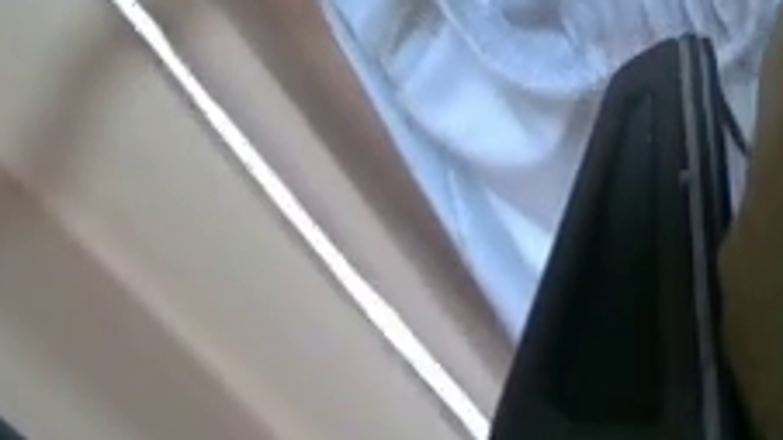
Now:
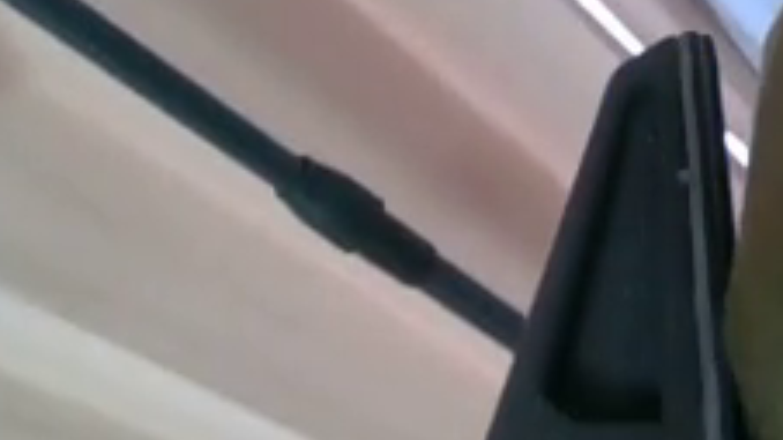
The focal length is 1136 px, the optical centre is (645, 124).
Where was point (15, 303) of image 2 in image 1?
out of view
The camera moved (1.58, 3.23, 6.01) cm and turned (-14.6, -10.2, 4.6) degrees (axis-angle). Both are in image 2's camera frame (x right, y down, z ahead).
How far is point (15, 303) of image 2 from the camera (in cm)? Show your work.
Match in image 1: out of view, so can't triangulate
Depth ~ 68.9 cm
